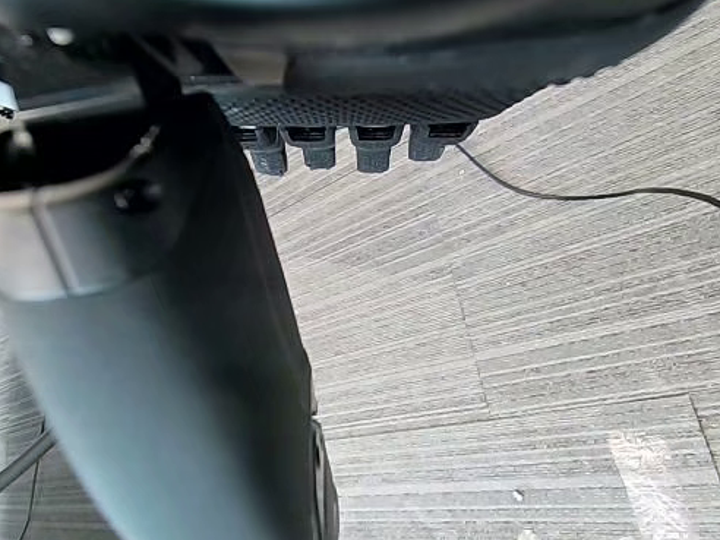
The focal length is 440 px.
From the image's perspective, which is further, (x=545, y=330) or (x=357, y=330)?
(x=357, y=330)

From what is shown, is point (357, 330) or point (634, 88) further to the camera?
point (357, 330)

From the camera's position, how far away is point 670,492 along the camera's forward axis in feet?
1.759

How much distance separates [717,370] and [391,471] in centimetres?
48.2

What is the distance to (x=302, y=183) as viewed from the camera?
38.85 inches

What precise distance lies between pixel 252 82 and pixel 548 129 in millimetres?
700

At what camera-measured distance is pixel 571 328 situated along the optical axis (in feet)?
2.030

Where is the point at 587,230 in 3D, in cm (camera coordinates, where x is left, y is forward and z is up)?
(-31.3, 61.9, 5.5)

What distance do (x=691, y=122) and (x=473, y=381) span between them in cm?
45.3

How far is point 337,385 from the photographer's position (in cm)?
85.0

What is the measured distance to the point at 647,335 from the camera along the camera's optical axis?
22.40 inches

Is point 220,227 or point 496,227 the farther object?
point 496,227

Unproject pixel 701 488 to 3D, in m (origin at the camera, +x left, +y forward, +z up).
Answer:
(-0.383, 0.519, -0.244)

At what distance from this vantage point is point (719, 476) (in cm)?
51.1

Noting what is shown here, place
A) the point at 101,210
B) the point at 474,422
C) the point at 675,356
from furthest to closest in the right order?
1. the point at 474,422
2. the point at 675,356
3. the point at 101,210

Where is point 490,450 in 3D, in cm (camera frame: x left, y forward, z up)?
(-19.0, 66.8, -26.2)

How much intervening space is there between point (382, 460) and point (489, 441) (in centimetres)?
19.8

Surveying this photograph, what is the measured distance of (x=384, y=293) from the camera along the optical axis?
0.811 meters

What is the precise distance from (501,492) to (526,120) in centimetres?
55.1

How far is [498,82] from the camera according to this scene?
64 mm

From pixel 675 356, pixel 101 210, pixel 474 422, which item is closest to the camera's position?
pixel 101 210

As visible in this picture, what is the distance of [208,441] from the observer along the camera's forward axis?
0.055m

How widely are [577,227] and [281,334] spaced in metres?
0.649
